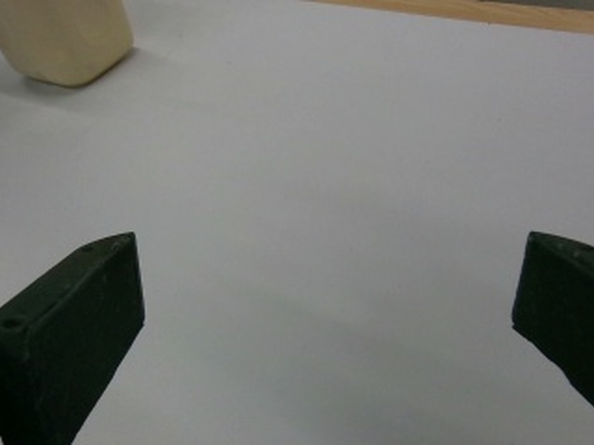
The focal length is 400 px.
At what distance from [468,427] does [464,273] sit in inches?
2.55

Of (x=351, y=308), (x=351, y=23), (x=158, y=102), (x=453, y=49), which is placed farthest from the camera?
(x=351, y=23)

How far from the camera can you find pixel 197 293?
0.18 meters

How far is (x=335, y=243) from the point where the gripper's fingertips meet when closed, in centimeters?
8.4

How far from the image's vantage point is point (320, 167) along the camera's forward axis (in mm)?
232

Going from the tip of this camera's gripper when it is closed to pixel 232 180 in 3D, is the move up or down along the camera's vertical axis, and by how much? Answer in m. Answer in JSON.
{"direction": "up", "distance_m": 0.030}

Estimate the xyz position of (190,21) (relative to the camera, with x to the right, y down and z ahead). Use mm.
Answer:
(-101, -191, 379)

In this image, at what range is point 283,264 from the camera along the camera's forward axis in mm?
190

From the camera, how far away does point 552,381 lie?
0.15 m

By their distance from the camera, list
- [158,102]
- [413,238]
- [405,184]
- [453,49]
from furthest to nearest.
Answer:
[453,49] > [158,102] > [405,184] > [413,238]

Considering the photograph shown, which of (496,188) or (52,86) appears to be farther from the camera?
(52,86)

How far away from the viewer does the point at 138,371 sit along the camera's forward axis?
6.33 inches

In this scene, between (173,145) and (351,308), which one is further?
(173,145)

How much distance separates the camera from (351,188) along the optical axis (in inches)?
8.63

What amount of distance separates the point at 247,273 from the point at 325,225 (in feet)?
0.15

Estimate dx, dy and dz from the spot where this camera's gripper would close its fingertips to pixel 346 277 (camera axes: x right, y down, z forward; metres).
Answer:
(0.015, 0.018, 0.071)

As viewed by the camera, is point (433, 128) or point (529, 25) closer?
point (433, 128)

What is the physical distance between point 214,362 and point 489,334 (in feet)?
0.36

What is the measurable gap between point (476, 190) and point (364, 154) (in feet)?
0.21

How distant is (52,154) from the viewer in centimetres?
25.9

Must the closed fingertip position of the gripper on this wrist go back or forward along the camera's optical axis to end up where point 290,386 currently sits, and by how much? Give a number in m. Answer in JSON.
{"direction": "forward", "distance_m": 0.041}

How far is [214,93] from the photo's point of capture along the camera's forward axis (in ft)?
0.96

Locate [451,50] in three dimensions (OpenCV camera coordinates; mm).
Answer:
(118, -131, 308)

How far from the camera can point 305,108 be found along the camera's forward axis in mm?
271

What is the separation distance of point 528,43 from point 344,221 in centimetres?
22.8

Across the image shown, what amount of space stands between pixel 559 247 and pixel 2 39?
37.0 cm

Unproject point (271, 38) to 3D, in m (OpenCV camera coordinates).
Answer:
(-0.021, -0.157, 0.342)
